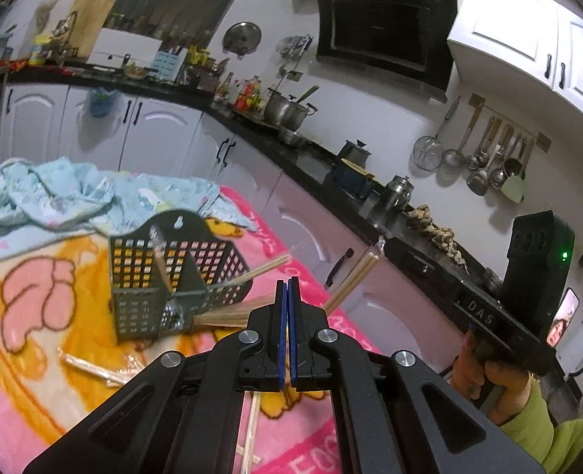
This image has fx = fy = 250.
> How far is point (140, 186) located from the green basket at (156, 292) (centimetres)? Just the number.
43.1
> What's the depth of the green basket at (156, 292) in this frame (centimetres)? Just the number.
22.5
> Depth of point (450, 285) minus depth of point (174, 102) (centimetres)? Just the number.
-96.3
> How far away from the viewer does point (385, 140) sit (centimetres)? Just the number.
109.8
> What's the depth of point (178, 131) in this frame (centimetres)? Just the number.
121.5
